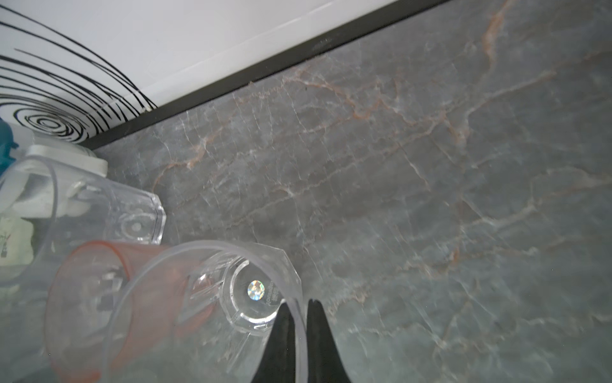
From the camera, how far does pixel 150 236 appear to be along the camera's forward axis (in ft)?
0.730

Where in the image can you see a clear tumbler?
(232, 298)

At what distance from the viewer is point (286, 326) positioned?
3.01 inches

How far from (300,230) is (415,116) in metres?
0.125

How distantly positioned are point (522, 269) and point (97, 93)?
1.422ft

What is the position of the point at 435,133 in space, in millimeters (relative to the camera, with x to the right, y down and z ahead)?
(104, -40, 162)

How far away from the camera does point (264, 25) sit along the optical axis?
0.215m

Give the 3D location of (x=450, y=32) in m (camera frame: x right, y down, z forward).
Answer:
(0.122, -0.119, 0.173)

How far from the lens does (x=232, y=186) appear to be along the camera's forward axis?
206 millimetres

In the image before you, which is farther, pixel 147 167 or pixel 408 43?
pixel 147 167

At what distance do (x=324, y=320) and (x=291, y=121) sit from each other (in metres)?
0.160

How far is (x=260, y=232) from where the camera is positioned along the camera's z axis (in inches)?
7.45

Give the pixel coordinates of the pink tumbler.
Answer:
(92,298)

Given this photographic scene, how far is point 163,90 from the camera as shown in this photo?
268 millimetres

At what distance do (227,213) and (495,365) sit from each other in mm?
215

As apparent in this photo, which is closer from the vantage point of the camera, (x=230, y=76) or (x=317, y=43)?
(x=317, y=43)

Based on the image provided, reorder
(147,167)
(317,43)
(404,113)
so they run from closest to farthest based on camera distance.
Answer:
(404,113), (317,43), (147,167)

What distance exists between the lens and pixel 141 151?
250 mm

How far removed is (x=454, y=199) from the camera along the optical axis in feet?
0.496
